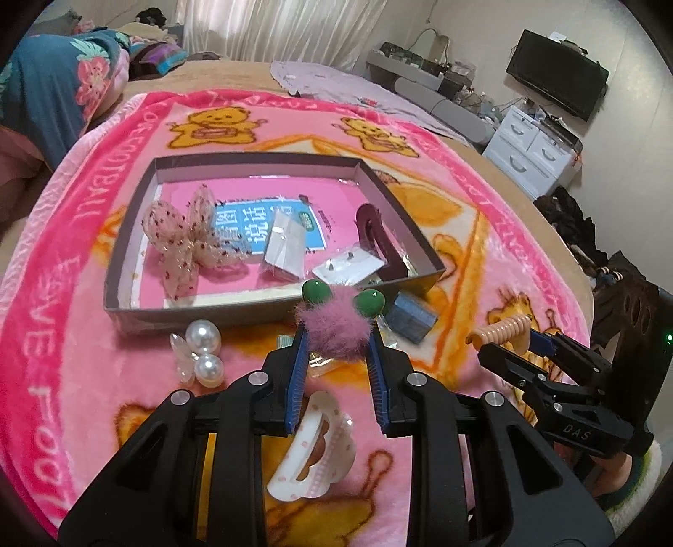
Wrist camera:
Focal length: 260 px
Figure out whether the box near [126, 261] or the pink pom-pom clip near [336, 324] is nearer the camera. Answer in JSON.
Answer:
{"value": "pink pom-pom clip"}
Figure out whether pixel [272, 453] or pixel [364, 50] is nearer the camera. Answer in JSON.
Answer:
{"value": "pixel [272, 453]"}
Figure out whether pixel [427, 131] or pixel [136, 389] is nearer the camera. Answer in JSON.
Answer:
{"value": "pixel [136, 389]"}
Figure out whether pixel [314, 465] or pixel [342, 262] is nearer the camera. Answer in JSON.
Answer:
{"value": "pixel [314, 465]"}
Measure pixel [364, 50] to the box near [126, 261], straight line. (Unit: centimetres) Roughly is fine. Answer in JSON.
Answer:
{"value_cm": 314}
